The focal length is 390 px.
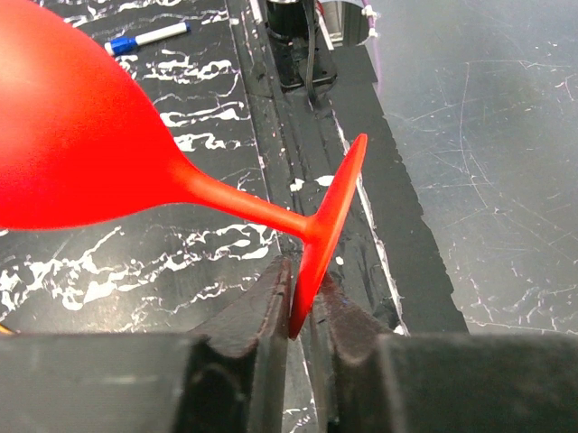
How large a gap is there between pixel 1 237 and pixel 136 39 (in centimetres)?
29.3

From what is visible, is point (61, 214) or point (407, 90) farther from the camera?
point (407, 90)

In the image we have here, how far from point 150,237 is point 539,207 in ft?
1.300

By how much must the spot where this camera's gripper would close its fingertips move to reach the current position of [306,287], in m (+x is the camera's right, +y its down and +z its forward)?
(0.002, 0.002, -0.032)

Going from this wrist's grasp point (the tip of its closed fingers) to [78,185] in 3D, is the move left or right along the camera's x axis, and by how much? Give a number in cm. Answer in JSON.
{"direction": "left", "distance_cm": 7.0}

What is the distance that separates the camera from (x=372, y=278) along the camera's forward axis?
367 millimetres

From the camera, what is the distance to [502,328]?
0.336m

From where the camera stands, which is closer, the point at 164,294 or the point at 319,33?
the point at 164,294

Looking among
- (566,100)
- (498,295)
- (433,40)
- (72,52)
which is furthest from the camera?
(433,40)

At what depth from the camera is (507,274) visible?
356 mm

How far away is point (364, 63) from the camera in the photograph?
47.8cm

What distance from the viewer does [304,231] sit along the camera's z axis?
0.138m

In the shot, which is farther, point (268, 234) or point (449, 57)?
point (449, 57)

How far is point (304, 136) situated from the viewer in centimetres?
44.5

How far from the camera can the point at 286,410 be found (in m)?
0.325

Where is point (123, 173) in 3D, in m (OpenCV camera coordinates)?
(-0.054, -0.014, 0.129)

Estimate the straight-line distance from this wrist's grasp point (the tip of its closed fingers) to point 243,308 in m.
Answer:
0.054

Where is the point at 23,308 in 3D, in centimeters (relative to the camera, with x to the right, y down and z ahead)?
(-25.6, 9.0, 38.3)

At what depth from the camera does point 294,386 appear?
332mm

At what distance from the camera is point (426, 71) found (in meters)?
0.467

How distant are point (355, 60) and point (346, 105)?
0.072m

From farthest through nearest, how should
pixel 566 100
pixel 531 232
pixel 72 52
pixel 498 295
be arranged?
pixel 566 100 > pixel 531 232 > pixel 498 295 > pixel 72 52

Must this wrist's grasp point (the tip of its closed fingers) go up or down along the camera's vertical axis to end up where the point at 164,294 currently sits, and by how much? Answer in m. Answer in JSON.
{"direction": "down", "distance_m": 0.056}

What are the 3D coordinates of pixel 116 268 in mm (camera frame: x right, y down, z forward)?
(-171, 52, 393)

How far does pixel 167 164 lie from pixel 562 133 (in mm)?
449

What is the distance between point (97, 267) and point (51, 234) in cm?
6.8

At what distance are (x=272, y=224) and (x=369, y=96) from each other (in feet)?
1.181
